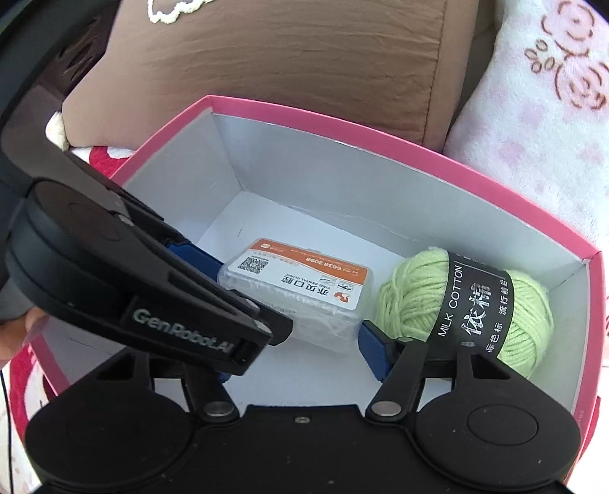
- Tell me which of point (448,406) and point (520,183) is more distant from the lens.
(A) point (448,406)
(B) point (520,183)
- B
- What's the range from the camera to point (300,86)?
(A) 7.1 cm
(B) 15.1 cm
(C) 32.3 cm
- B
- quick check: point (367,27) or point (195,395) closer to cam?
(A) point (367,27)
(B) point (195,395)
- B
